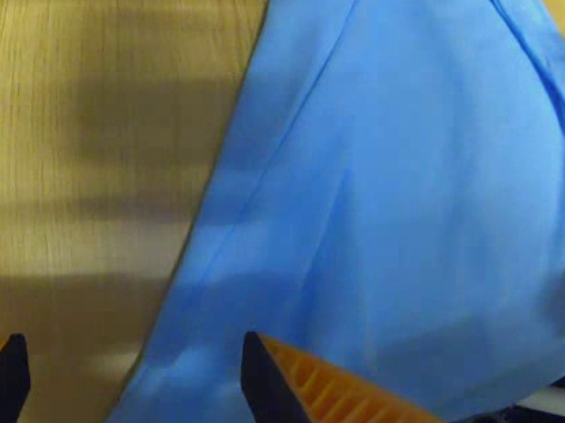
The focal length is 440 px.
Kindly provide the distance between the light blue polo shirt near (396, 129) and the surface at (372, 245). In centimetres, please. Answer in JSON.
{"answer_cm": 7}
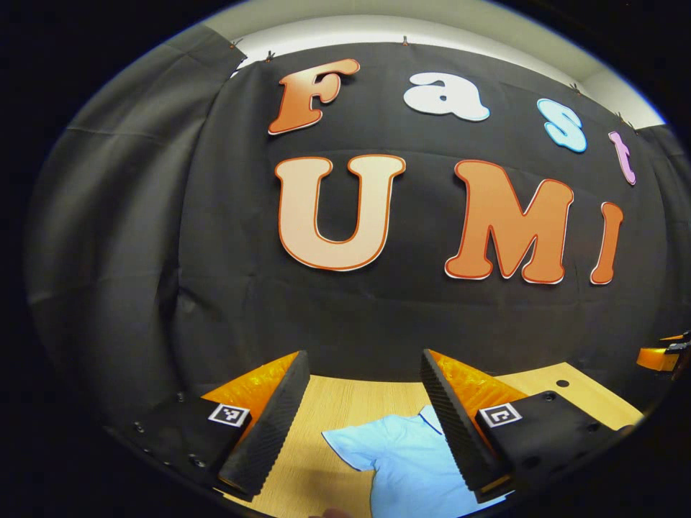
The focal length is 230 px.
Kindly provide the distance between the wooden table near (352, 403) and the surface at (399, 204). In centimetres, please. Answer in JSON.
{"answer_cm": 58}
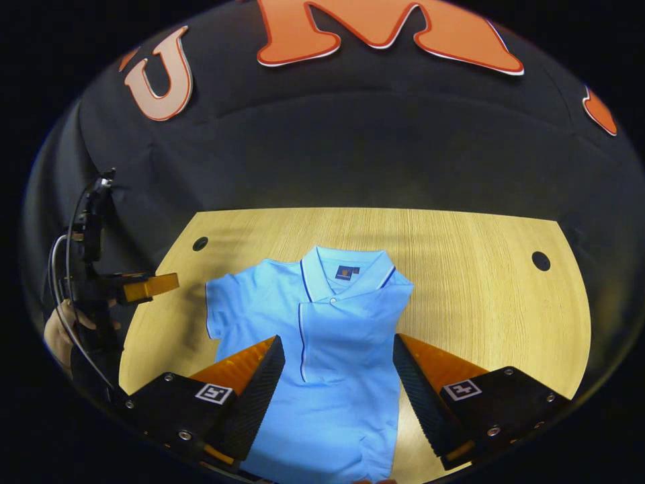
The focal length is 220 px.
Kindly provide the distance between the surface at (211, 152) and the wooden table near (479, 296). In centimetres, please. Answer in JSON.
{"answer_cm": 61}
